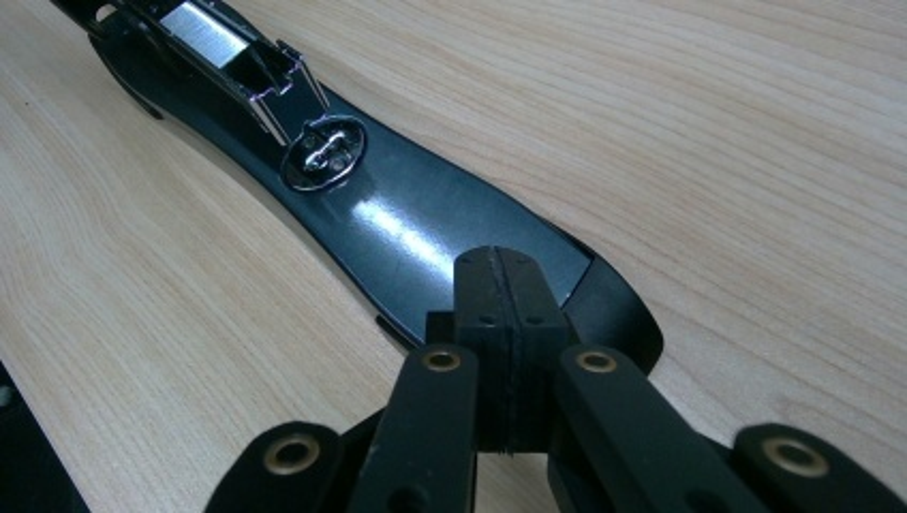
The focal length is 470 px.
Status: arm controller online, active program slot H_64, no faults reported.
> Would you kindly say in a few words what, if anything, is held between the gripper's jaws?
Nothing between the jaws
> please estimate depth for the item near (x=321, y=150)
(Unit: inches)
~5.5 inches
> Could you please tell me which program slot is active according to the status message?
The active program slot is H_64.
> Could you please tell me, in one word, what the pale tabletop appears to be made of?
Wood
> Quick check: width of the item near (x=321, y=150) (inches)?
~0.8 inches
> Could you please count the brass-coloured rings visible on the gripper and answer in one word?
Four
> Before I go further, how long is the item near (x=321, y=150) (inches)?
~1.1 inches
